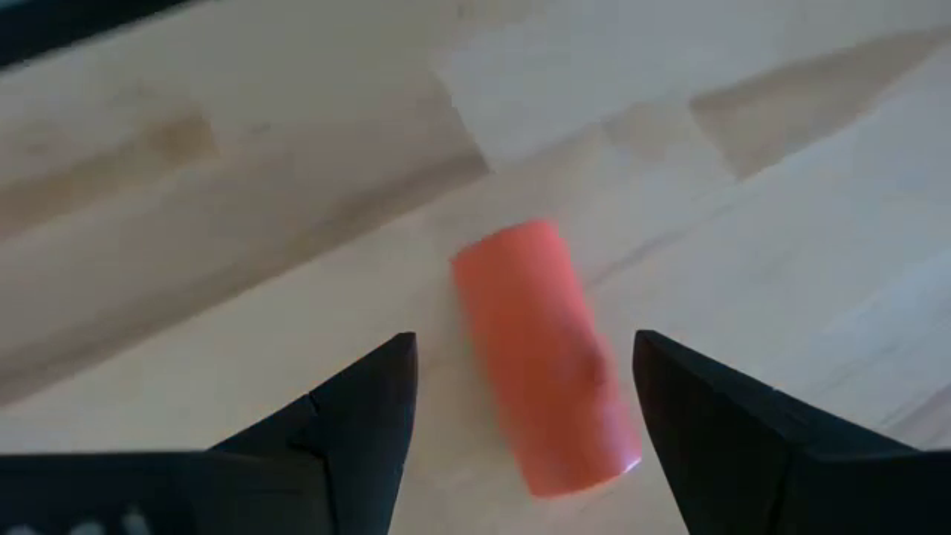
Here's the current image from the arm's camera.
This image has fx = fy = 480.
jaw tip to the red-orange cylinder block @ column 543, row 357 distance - 1.8 cm.
